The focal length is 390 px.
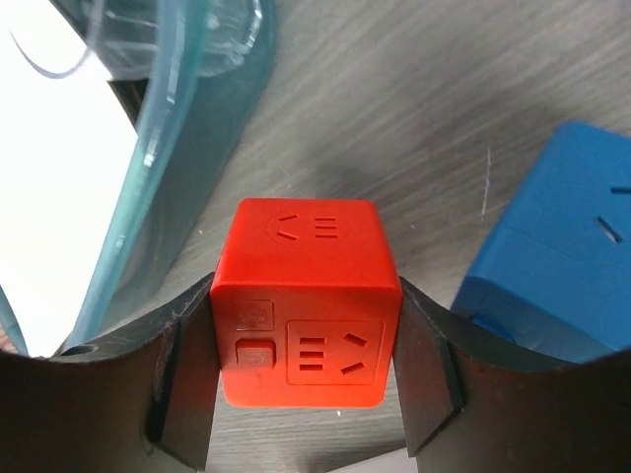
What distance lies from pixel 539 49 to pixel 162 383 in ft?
0.528

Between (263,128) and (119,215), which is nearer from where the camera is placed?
(119,215)

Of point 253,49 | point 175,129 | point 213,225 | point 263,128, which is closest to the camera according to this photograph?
point 175,129

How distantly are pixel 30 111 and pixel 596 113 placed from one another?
299 mm

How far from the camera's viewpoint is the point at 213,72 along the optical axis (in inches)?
7.48

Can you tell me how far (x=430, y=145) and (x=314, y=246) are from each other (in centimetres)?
8.1

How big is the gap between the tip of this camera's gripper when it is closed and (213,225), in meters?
0.136

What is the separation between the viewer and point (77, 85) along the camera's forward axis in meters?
0.211

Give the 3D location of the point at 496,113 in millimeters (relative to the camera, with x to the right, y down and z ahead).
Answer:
(71, -49, 153)

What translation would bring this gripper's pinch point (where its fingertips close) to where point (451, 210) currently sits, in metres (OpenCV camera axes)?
(0.063, -0.029, 0.023)

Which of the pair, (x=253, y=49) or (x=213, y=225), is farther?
(x=213, y=225)

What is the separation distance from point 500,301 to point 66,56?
0.811 feet

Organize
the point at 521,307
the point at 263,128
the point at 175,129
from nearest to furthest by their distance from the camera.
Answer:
the point at 521,307 < the point at 175,129 < the point at 263,128

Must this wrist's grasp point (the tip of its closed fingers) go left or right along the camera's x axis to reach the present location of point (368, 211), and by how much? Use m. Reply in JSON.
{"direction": "right", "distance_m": 0.022}

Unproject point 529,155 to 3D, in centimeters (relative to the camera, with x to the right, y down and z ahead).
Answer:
(8.3, -3.2, 15.0)

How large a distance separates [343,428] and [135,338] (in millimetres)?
196

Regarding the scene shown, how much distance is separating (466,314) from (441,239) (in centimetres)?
7.3

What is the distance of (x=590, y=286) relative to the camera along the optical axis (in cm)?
8.7

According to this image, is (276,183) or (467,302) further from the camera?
(276,183)

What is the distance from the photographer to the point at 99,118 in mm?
206

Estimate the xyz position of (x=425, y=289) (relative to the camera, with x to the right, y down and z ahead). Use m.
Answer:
(0.053, 0.026, 0.188)

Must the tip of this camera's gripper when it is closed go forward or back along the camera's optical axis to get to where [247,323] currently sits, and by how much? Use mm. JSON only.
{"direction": "back", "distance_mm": 33}

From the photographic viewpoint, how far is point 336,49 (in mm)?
184

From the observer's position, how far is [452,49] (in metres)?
0.156

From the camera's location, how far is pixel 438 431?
63 millimetres

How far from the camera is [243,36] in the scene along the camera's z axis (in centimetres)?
19.7

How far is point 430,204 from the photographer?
0.580 ft
